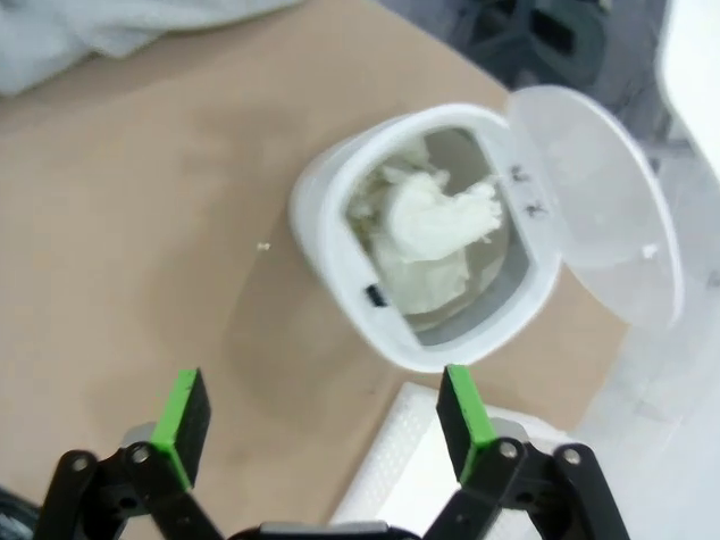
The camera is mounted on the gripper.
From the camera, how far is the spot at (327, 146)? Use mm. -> The depth is 308 millimetres.
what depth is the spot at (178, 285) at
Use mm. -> I'd say 300 millimetres.
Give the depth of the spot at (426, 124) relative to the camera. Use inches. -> 7.4 inches from the camera.
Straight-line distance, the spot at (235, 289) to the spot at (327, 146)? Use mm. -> Looks like 132 millimetres.
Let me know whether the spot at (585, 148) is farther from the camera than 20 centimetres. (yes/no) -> no
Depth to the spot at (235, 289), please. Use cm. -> It's roughly 31.3 centimetres from the lens.
